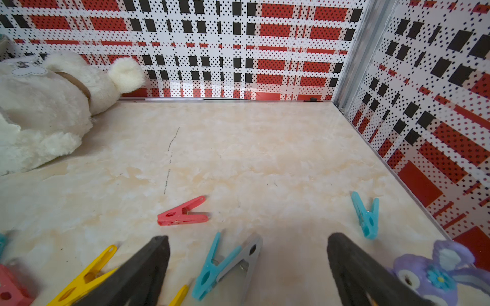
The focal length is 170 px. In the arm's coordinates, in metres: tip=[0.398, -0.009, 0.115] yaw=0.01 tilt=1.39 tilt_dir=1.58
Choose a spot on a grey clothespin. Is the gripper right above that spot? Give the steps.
Grey clothespin: at (249, 254)
Where the gripper would land: below the picture
Gap right in the picture ~ 0.000 m
Gap up in the picture ~ 0.038 m
Picture right, in the arm's axes = (cos(yaw), sin(yaw)) = (cos(0.01), sin(0.01)) = (1.000, 0.010)
Picture up, in the arm's axes = (-sin(yaw), cos(yaw)) = (-0.010, 1.000)
Move = gap right * picture right + gap up * picture up = 0.000 * (1.000, 0.010) + 0.038 * (-0.010, 1.000) = (0.000, 0.038) m
Target = tip + move = (0.398, -0.009) + (0.000, 0.038) = (0.398, 0.029) m
Length of the move = sqrt(0.000**2 + 0.038**2) = 0.038 m
Lined up (within 0.02 m)? 0.038 >= 0.02, so no
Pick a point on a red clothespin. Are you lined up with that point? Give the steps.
Red clothespin: at (174, 217)
Where the gripper would land: below the picture
Gap right in the picture ~ -0.090 m
Gap up in the picture ~ 0.074 m
Picture right, in the arm's axes = (cos(yaw), sin(yaw)) = (cos(0.01), sin(0.01)) = (1.000, 0.010)
Picture up, in the arm's axes = (-sin(yaw), cos(yaw)) = (-0.010, 1.000)
Move = gap right * picture right + gap up * picture up = -0.090 * (1.000, 0.010) + 0.074 * (-0.010, 1.000) = (-0.091, 0.073) m
Target = tip + move = (0.398, -0.009) + (-0.091, 0.073) = (0.307, 0.064) m
Length of the move = sqrt((-0.091)**2 + 0.073**2) = 0.117 m
Lined up (within 0.02 m)? 0.117 >= 0.02, so no
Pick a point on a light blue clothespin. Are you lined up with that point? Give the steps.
Light blue clothespin: at (368, 217)
Where the gripper would land: below the picture
Gap right in the picture ~ 0.151 m
Gap up in the picture ~ 0.082 m
Picture right, in the arm's axes = (cos(yaw), sin(yaw)) = (cos(0.01), sin(0.01)) = (1.000, 0.010)
Picture up, in the arm's axes = (-sin(yaw), cos(yaw)) = (-0.010, 1.000)
Move = gap right * picture right + gap up * picture up = 0.151 * (1.000, 0.010) + 0.082 * (-0.010, 1.000) = (0.150, 0.084) m
Target = tip + move = (0.398, -0.009) + (0.150, 0.084) = (0.548, 0.075) m
Length of the move = sqrt(0.150**2 + 0.084**2) = 0.172 m
Lined up (within 0.02 m)? 0.172 >= 0.02, so no
